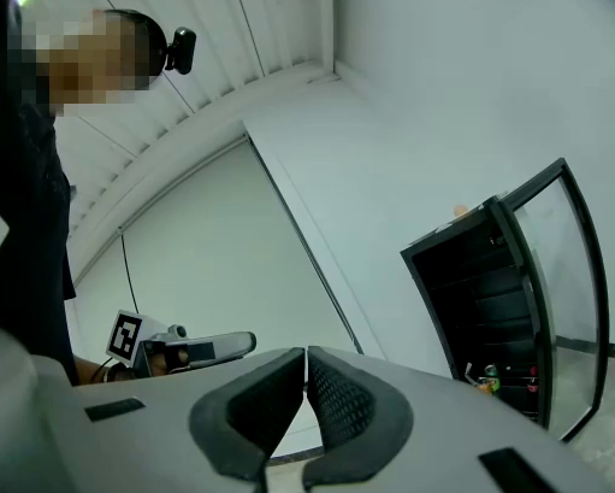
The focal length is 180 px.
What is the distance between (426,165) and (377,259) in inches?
32.51

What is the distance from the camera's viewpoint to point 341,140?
4.141 feet

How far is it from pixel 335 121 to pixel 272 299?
1449mm

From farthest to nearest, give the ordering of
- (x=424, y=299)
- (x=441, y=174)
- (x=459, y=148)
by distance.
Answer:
(x=441, y=174) → (x=459, y=148) → (x=424, y=299)

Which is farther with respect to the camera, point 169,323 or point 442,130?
point 169,323

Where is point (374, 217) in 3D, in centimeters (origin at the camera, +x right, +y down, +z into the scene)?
(42.3, -18.5, 110.3)

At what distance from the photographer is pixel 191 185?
1.491 metres

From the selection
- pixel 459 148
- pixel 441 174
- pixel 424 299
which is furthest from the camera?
pixel 441 174

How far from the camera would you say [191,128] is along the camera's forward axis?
4.465ft

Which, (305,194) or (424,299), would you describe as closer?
(424,299)

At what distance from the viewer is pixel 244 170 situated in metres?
1.455

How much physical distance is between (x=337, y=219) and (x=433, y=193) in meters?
0.723

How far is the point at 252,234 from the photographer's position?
1.305 metres

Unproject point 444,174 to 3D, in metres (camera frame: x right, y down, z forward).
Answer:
(0.995, -0.543, 1.102)

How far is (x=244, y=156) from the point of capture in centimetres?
149.5

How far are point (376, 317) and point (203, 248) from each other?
1324mm

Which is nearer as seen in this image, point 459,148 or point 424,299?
point 424,299

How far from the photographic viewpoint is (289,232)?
1273 mm

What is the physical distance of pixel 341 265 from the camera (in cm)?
105.8

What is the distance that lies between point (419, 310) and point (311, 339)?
2.318 ft

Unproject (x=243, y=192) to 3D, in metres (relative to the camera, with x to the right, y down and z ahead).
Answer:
(-0.511, -0.439, 1.402)

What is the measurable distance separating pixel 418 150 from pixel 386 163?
309 millimetres

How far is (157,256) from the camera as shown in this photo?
4.488ft
